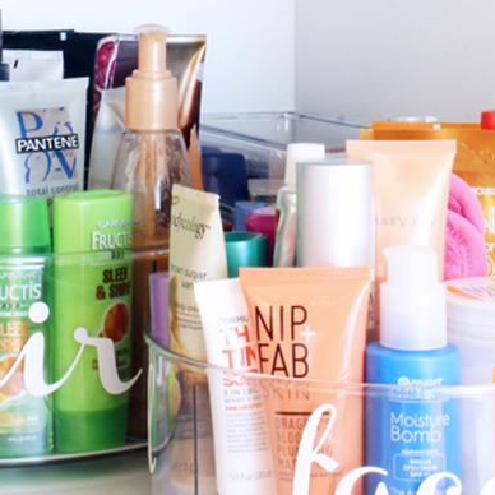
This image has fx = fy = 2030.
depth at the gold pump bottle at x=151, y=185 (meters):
1.036
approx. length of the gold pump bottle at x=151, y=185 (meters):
0.207
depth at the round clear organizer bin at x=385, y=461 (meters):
0.850
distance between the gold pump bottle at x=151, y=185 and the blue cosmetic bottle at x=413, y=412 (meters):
0.240
